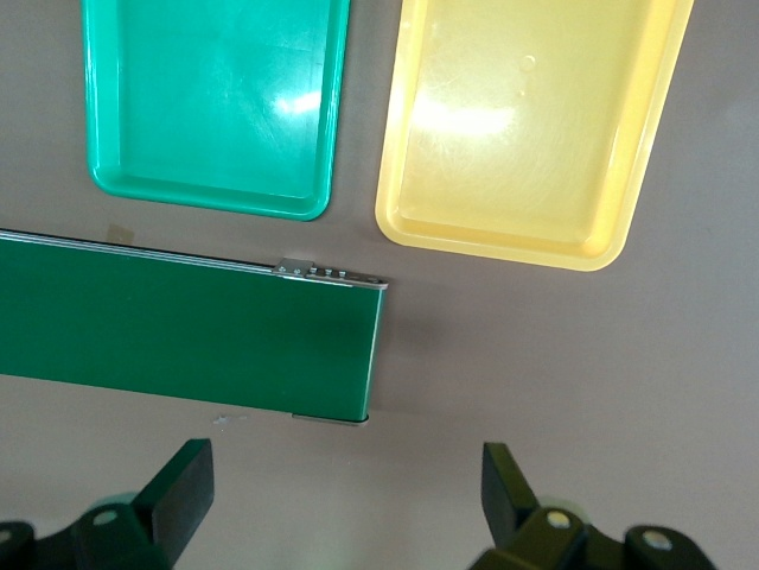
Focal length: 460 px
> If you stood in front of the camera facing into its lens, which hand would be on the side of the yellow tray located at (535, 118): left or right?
left
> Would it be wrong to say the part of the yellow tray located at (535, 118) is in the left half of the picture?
yes
